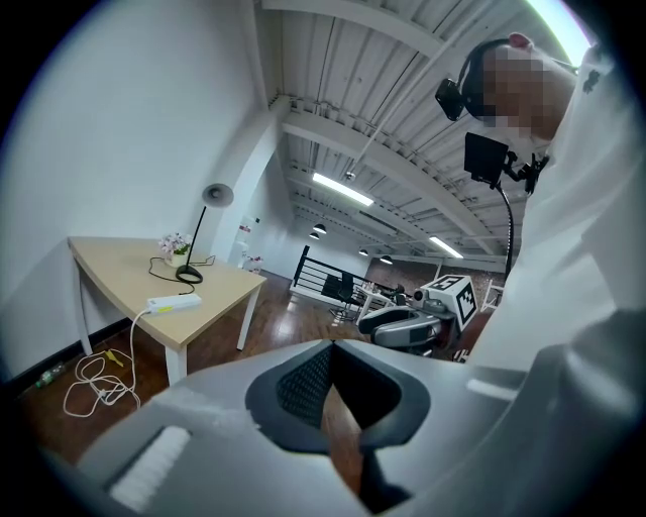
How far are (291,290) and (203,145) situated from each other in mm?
3257

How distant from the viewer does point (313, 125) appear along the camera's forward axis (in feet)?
5.399

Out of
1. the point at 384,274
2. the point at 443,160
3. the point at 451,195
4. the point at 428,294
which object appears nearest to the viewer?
the point at 428,294

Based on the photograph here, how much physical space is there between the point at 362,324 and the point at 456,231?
3.848 metres

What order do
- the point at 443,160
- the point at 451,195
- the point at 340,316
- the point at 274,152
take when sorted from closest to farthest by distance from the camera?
the point at 443,160 → the point at 451,195 → the point at 274,152 → the point at 340,316

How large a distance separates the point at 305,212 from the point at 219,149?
3224 mm

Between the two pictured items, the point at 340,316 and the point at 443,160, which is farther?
the point at 340,316

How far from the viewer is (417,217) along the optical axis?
308.7 centimetres

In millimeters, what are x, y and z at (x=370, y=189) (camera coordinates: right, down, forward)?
(955, -1501, 2946)

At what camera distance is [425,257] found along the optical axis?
3880 millimetres

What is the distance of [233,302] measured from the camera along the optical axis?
61.5cm

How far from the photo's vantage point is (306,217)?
14.186 ft

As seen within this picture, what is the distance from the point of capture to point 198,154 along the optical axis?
3.113 ft

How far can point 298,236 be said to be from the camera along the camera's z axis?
432.1 cm

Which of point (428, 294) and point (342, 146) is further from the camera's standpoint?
point (342, 146)

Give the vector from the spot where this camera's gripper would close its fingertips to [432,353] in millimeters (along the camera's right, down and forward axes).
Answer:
(161, 93, 79)

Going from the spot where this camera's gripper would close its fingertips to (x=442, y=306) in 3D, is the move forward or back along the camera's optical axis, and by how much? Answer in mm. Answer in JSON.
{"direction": "forward", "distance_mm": 87}

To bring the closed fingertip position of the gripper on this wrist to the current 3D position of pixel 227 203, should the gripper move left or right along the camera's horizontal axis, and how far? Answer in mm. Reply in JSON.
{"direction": "left", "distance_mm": 470}

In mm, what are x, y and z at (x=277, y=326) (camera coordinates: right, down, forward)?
(-629, 860, 1861)

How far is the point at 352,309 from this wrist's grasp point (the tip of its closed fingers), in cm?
352.2

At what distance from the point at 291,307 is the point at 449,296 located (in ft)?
8.901

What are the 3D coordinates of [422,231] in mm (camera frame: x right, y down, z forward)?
(2486, -752, 3490)

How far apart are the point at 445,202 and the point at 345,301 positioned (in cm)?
242.0

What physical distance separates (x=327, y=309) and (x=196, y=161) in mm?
3255

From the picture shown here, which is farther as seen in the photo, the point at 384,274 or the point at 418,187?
the point at 384,274

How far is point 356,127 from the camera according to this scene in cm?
167.9

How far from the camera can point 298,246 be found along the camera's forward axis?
4.306 meters
